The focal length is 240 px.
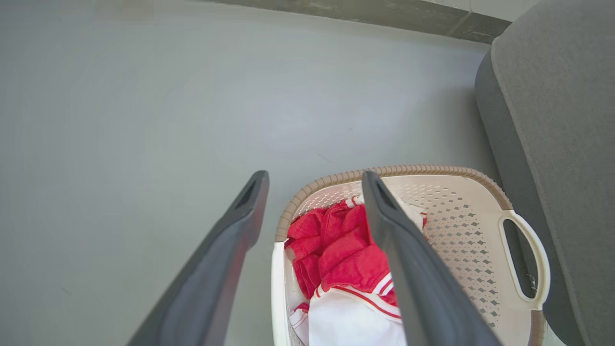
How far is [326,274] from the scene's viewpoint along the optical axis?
0.802 ft

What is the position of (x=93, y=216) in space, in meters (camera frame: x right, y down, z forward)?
(-0.240, 0.058, 0.258)

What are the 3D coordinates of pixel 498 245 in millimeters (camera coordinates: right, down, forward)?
(216, 90, 255)

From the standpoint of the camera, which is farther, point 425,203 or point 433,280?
point 425,203

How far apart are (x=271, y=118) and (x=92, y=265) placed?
26.9 centimetres

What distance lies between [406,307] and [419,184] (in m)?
0.239

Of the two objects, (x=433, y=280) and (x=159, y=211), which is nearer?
(x=433, y=280)

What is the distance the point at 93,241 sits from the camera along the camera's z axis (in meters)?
0.252

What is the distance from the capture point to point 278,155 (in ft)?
1.053

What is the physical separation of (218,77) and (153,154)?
0.135 meters

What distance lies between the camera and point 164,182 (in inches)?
11.14

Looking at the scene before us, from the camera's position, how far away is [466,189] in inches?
10.61

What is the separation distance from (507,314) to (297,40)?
1.473ft

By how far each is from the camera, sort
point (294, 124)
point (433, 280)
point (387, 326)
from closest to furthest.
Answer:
point (433, 280) < point (387, 326) < point (294, 124)

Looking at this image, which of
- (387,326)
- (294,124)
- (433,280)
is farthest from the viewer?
(294,124)

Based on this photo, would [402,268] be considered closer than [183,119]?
Yes

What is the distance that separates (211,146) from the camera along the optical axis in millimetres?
304

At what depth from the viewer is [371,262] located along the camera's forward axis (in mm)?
237

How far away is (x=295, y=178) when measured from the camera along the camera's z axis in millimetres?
319

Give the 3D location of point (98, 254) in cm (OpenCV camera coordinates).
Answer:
(-22.9, 9.9, 25.1)

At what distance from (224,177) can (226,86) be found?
12.7cm

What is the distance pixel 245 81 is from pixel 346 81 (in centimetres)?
15.6

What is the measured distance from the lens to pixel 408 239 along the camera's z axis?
0.071m
